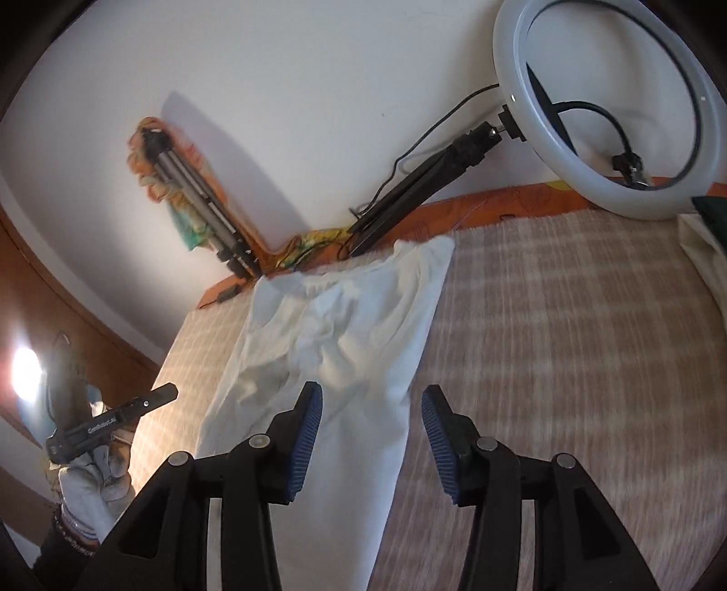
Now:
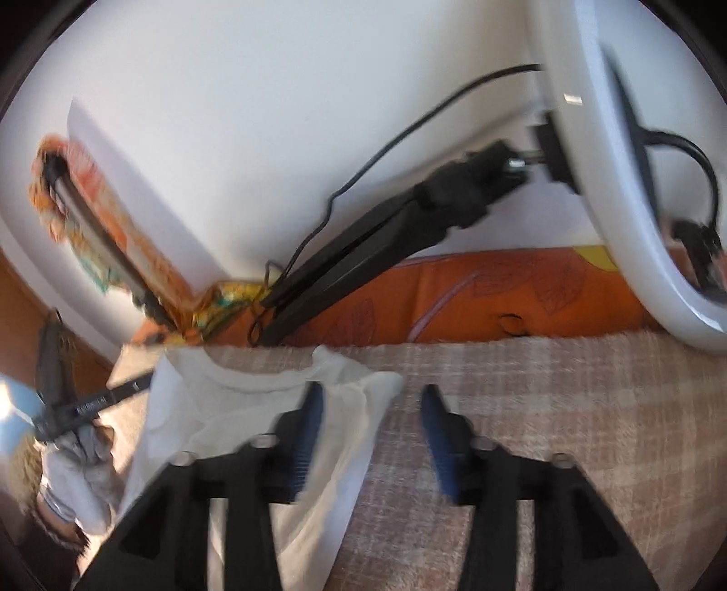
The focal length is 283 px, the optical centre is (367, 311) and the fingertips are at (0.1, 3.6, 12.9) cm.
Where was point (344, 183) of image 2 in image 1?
[404, 152]
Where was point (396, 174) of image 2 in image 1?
[435, 145]
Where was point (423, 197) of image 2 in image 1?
[452, 150]
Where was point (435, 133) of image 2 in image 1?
[454, 122]
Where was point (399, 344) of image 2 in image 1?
[447, 232]
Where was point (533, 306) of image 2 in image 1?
[520, 209]
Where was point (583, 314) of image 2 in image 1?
[550, 210]
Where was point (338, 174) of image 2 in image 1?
[400, 147]
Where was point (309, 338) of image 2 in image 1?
[386, 245]
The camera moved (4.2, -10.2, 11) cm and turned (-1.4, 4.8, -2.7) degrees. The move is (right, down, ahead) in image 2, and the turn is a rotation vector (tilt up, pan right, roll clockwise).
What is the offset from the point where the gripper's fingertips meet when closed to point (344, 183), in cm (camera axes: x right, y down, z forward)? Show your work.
In image 1: (404, 152)
Lens distortion: too large to triangulate
Estimated depth ~ 17.1 cm
Right of the camera ~ -1.5 cm
Down from the camera ~ -8.4 cm
From the fingertips = (right, down, depth) - fingertips = (-1.5, -8.4, 17.1) - (0.1, 3.6, 12.9) = (-1.6, -12.0, 4.2) cm
Between the fingers? no
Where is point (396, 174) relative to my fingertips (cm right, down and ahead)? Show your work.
In image 1: (435, 145)
Lens distortion: too large to triangulate
Estimated depth ~ 15.7 cm
Right of the camera ~ 1.8 cm
Down from the camera ~ -8.3 cm
From the fingertips = (right, down, depth) - fingertips = (1.8, -8.3, 15.7) - (0.1, 3.6, 12.9) = (1.7, -11.9, 2.8) cm
Between the fingers? no
